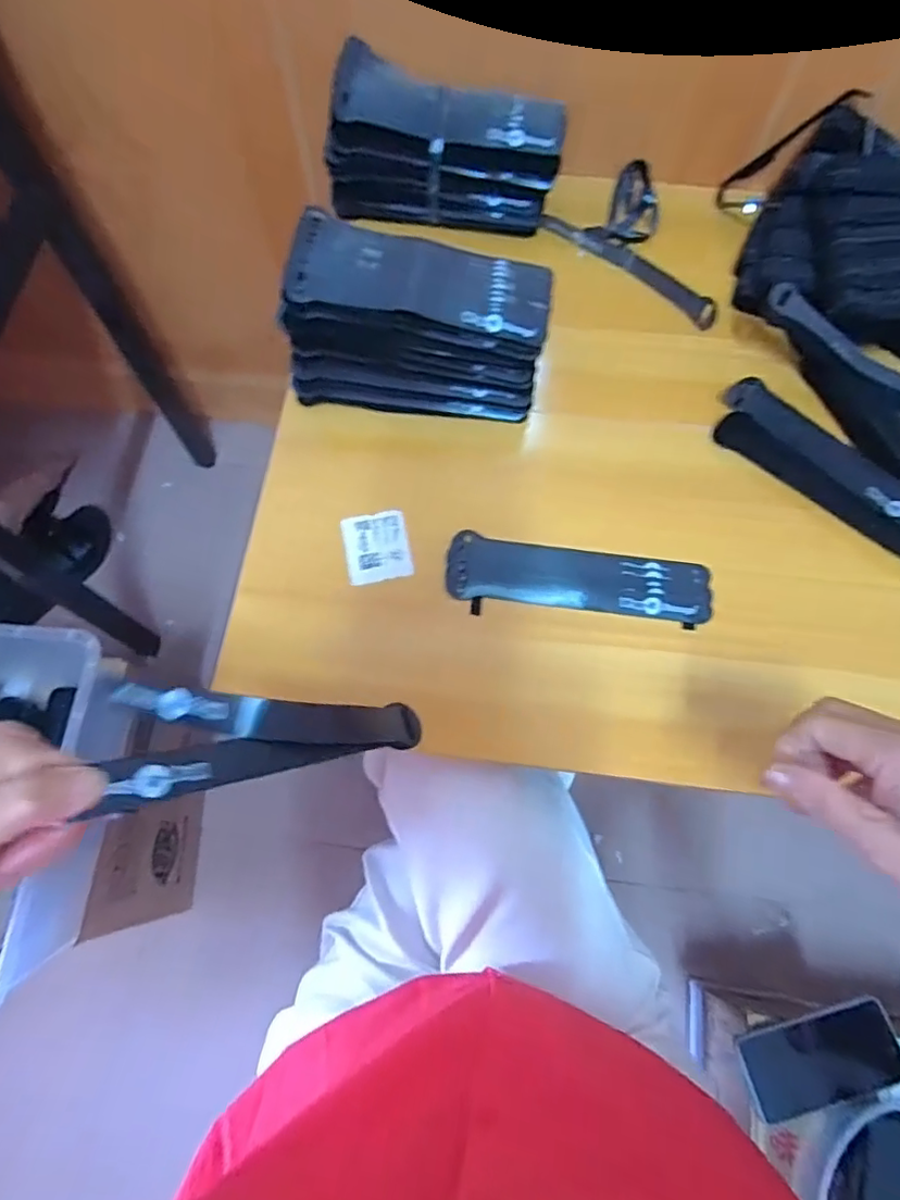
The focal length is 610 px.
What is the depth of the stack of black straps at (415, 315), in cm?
50.4
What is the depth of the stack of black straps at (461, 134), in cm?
56.4
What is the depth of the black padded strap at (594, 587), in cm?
47.3
